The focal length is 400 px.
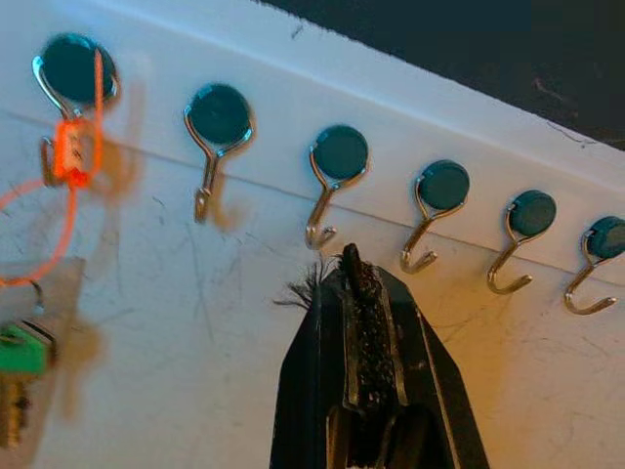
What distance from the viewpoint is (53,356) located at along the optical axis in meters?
0.143

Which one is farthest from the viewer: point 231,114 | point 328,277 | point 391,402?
point 231,114

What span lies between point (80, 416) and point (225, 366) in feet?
0.192

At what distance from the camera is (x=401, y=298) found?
0.293 ft

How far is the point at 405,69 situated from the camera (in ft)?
0.434

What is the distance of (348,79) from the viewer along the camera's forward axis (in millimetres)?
129

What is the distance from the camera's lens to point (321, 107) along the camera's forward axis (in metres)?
0.130

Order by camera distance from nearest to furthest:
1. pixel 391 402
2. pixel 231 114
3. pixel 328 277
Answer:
pixel 391 402 < pixel 328 277 < pixel 231 114

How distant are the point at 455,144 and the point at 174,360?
0.134 metres

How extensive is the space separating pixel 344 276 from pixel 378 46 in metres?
0.079

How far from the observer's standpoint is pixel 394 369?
0.237 ft

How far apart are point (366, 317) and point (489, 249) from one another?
98mm

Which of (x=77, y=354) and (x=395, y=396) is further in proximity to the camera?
(x=77, y=354)

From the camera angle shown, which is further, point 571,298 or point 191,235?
point 571,298

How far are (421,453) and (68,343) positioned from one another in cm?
13.1

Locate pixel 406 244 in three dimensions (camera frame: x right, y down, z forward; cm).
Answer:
(3.6, 0.5, 15.1)

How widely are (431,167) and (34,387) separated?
16.6 cm

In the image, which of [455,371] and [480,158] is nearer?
[455,371]

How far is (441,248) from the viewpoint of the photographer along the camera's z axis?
0.155m

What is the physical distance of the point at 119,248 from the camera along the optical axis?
13.7 cm

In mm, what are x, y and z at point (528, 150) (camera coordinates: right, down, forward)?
(81, -30, 148)

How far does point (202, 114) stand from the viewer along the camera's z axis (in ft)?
0.405

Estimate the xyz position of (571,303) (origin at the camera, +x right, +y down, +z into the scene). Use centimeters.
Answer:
(11.6, 3.3, 17.6)
